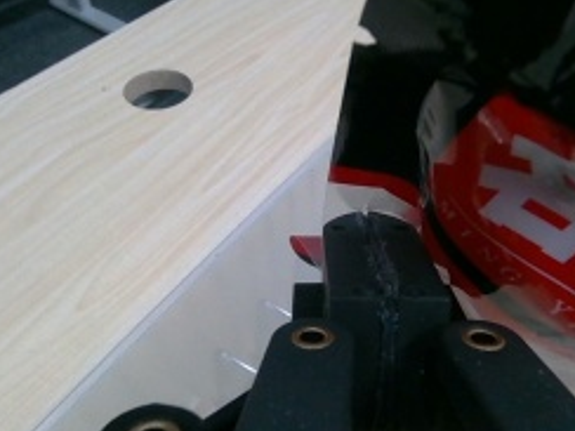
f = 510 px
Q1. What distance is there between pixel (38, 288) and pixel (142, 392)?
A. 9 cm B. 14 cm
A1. B

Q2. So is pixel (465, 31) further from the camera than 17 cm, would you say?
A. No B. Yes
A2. A

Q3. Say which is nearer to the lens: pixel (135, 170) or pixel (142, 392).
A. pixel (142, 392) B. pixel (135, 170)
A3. A

